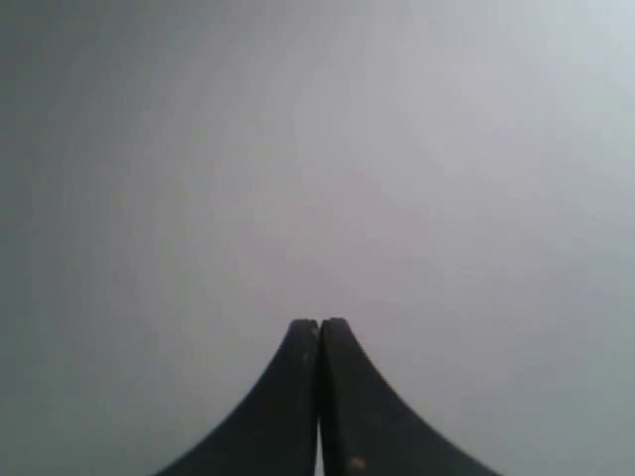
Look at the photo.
viewer distance to the surface at column 449, row 261: 0.54 meters
the surface at column 128, row 218 camera distance: 0.54 meters
the surface at column 536, row 244 depth: 0.54 meters
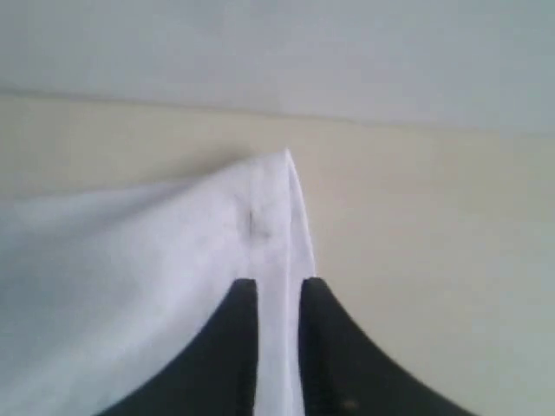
viewer distance to the surface at column 81, row 224: 0.23 meters
the surface at column 240, row 87 camera distance: 0.22 meters
the surface at column 532, row 131 depth: 0.23 meters
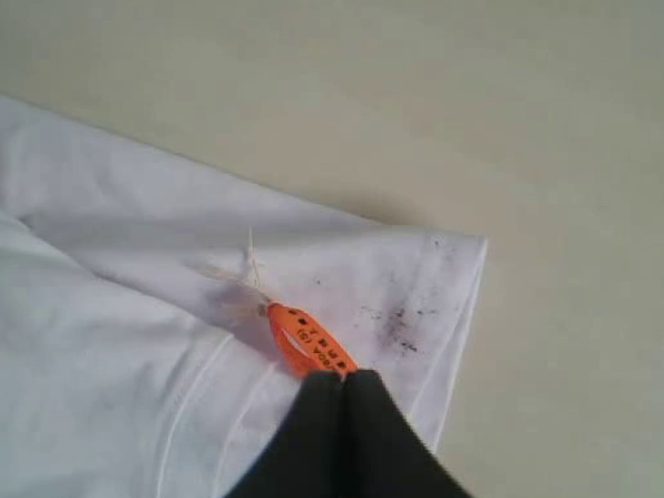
viewer distance to the surface at column 228, row 440: 0.23 meters
the surface at column 123, row 268 camera distance: 0.24 meters
the surface at column 337, row 212 depth: 0.25 meters
